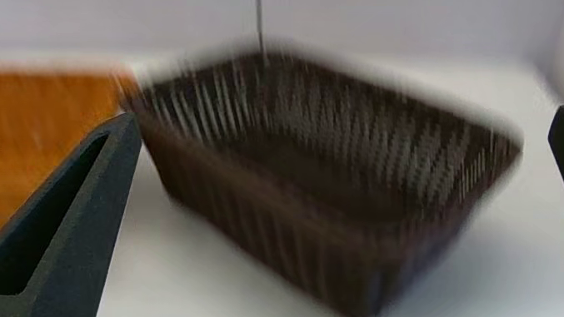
camera-to-pixel (369, 175) distance: 49.5 cm
pixel (558, 236) camera distance: 44.0 cm
the dark basket located at (334, 196) camera depth: 48.6 cm
